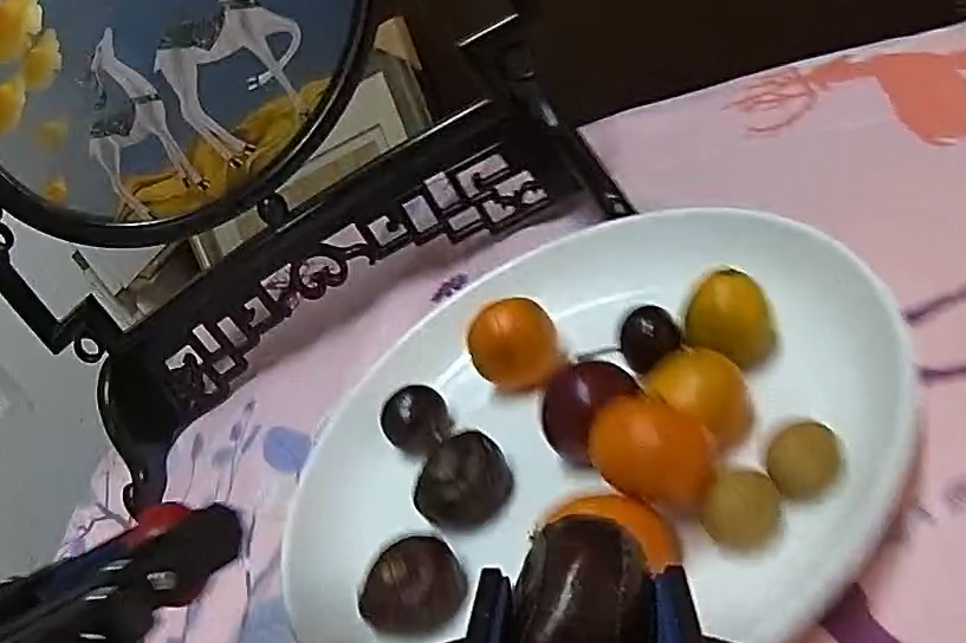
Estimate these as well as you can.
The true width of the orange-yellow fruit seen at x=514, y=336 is 0.039 meters.
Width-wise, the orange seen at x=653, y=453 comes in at 0.039 meters.
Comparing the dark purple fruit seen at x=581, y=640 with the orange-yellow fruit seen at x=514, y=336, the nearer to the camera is the dark purple fruit.
